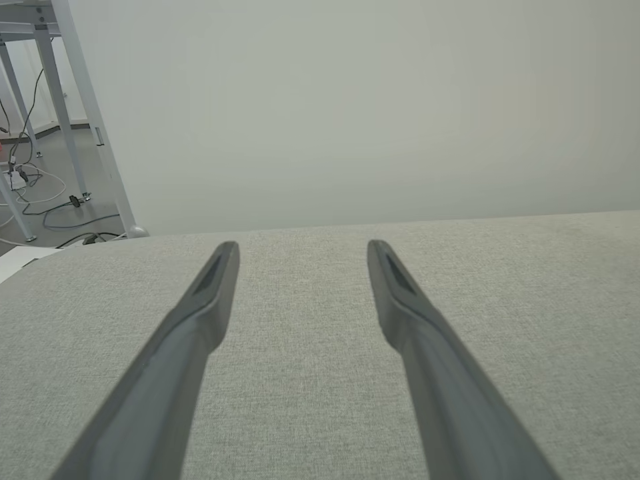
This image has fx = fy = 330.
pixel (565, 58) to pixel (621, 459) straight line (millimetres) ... 581
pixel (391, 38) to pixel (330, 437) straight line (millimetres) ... 540
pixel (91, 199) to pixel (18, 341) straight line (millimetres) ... 1404
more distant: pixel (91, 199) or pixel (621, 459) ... pixel (91, 199)
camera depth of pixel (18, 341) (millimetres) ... 260
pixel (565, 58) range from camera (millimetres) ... 530
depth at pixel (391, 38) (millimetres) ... 502
